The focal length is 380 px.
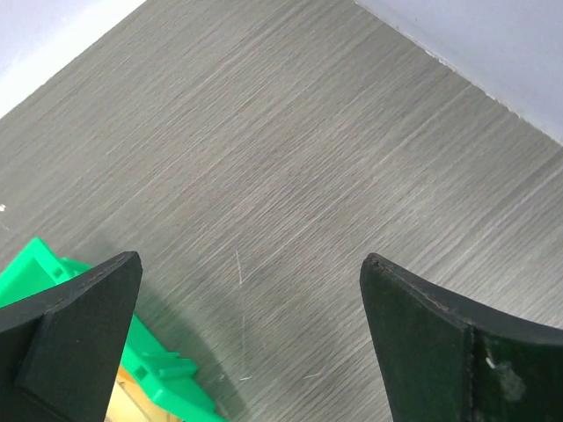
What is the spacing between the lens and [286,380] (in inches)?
10.35

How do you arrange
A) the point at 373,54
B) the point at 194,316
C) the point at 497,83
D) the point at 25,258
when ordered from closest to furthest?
the point at 25,258 → the point at 194,316 → the point at 497,83 → the point at 373,54

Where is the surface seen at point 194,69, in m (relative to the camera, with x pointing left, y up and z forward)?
(0.086, 0.139, 0.371)

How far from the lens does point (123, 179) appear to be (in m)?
0.340

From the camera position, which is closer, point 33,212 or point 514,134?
point 514,134

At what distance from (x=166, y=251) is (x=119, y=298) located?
0.622 feet

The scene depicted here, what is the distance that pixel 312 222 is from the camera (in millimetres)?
297

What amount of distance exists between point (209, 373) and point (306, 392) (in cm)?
7.1

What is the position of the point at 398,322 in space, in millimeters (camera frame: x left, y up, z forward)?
(-34, -33, 113)

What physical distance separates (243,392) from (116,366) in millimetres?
165

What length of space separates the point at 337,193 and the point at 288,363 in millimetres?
132

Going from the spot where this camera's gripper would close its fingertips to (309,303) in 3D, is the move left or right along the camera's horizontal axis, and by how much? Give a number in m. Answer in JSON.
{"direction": "right", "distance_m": 0.033}

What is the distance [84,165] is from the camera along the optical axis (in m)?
0.354

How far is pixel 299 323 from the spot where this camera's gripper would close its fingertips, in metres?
0.142

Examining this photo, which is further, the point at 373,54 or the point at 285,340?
the point at 373,54

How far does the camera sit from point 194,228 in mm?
312

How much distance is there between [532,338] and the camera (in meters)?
0.069

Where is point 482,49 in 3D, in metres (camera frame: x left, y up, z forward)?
(-0.154, 0.124, 0.304)

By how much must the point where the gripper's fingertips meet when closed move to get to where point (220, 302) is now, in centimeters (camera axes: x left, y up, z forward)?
(3.4, -5.1, 14.0)

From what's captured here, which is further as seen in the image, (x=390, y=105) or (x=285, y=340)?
(x=390, y=105)

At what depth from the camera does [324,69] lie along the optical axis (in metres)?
0.344

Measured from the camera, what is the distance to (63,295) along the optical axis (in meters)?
0.094

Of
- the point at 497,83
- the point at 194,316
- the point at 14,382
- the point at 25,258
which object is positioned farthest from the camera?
the point at 497,83

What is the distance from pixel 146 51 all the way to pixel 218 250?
0.237 metres

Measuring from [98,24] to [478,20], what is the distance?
0.376 metres

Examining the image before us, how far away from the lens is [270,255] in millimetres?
294

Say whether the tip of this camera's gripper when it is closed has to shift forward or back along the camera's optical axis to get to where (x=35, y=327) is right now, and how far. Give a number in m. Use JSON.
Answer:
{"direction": "back", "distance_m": 0.072}
